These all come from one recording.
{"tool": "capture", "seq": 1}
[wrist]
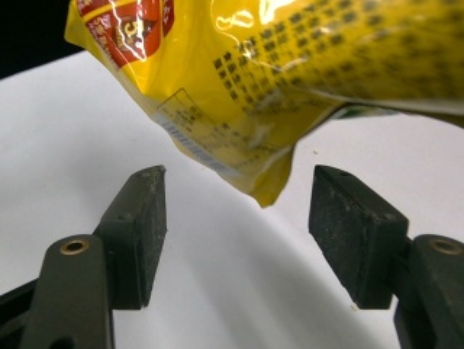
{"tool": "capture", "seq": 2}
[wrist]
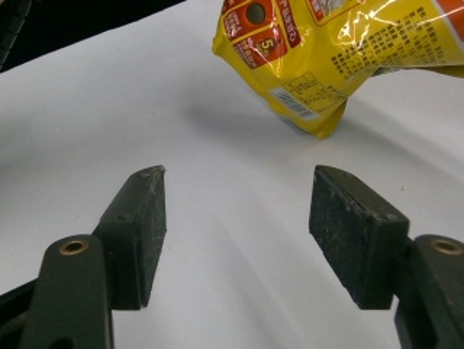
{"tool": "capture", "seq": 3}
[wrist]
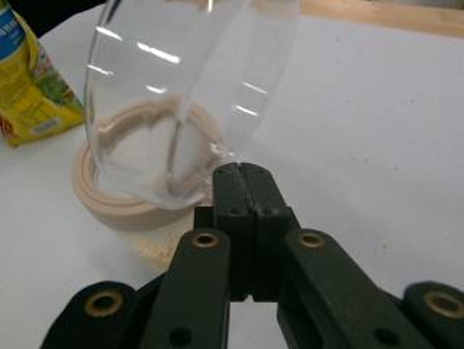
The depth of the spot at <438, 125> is 252 mm.
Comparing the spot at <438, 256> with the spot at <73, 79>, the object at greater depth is the spot at <73, 79>.
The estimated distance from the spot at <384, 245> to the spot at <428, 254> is 23 mm.
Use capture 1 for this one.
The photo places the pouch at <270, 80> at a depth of 71 mm.
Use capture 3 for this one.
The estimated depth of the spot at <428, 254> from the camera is 194 mm.
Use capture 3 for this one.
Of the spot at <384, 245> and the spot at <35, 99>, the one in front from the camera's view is the spot at <384, 245>.
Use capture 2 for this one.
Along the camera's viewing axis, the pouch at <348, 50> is 152 mm out.
